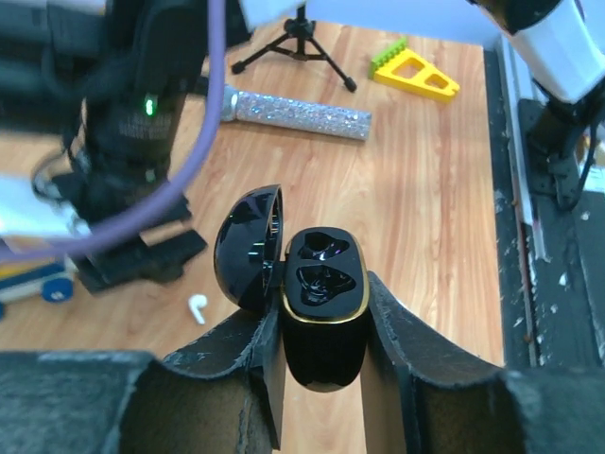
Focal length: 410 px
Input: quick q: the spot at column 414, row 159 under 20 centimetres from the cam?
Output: No.
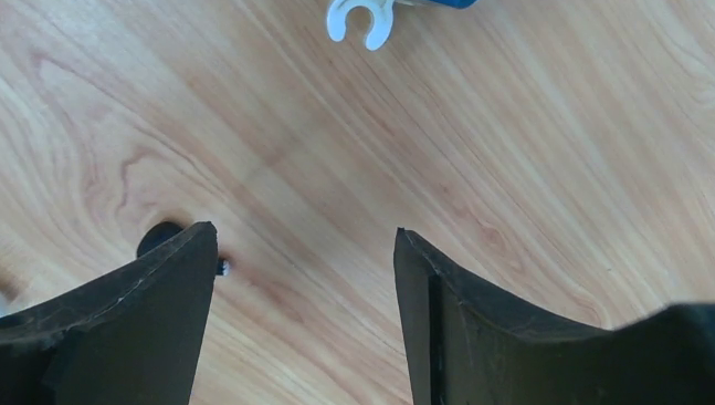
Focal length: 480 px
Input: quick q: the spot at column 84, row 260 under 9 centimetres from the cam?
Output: No.
